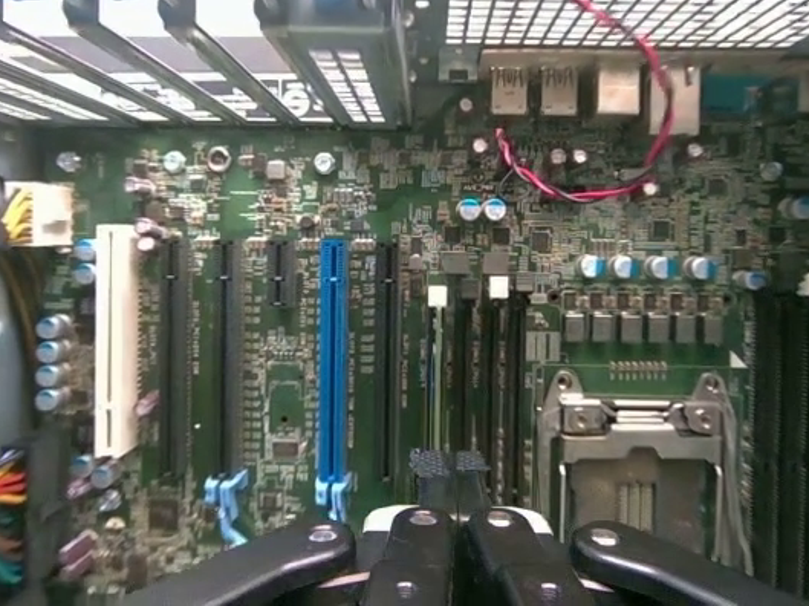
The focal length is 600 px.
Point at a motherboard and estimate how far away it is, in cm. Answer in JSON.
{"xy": [312, 308], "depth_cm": 23.4}
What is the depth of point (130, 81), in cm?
17.4
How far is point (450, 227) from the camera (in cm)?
23.2
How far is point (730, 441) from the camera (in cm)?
22.6
